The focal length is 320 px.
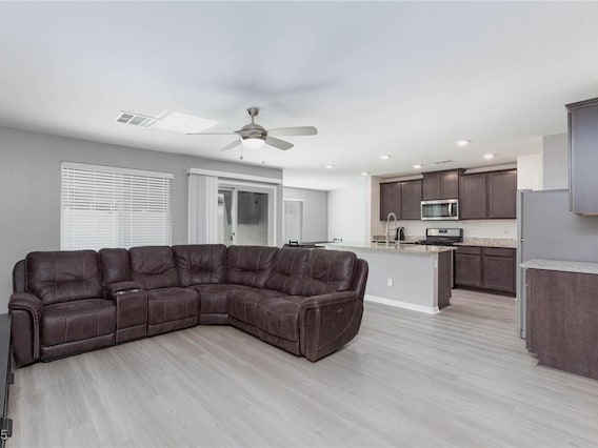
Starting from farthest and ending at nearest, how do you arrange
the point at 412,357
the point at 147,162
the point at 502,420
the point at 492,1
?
the point at 147,162 → the point at 412,357 → the point at 502,420 → the point at 492,1

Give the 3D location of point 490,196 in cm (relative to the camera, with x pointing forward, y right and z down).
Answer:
(632, 371, -55)

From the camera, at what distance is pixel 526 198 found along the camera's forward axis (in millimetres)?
3665

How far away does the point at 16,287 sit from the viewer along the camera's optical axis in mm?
3330

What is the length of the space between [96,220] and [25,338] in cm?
198

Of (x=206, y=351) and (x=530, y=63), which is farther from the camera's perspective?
(x=206, y=351)

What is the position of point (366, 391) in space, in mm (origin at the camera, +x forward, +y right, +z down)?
(2505, 529, 1319)

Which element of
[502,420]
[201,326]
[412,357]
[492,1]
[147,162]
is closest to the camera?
[492,1]

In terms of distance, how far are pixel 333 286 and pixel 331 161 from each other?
2927 millimetres

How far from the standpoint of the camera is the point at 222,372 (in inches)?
109

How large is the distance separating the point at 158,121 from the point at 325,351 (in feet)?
10.2

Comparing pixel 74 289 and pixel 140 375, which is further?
pixel 74 289

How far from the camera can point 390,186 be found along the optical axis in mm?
7893

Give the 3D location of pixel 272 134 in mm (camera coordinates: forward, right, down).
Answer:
(3094, -269, -887)

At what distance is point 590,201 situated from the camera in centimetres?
289

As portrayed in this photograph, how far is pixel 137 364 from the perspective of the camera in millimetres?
2915

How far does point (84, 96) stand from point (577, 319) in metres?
4.81

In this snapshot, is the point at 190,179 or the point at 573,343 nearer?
the point at 573,343

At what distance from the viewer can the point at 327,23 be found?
1.86 m

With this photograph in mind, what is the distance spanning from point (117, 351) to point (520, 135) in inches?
216

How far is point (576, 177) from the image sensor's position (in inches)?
116

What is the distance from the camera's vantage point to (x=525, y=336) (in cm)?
355

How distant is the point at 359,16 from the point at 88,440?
298 centimetres
